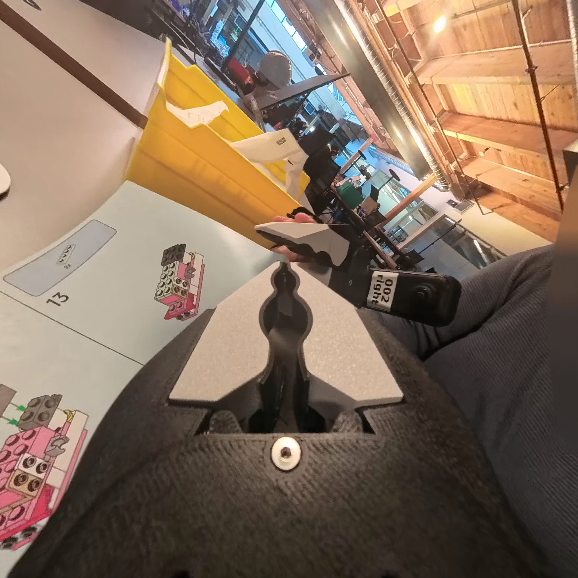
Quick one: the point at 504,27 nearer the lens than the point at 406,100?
yep
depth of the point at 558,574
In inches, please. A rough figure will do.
8
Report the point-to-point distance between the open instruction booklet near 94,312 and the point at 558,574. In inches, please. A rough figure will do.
16
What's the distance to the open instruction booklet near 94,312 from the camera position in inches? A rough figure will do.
5
